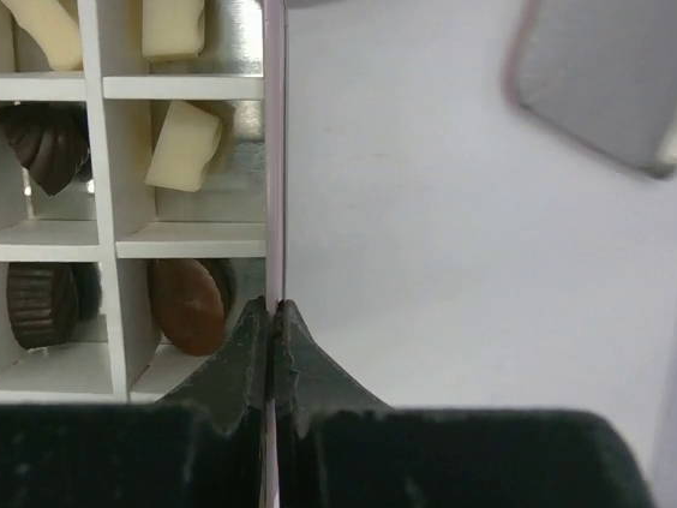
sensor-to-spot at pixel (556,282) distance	0.389 metres
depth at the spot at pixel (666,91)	0.396 metres
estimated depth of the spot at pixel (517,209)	0.353 metres
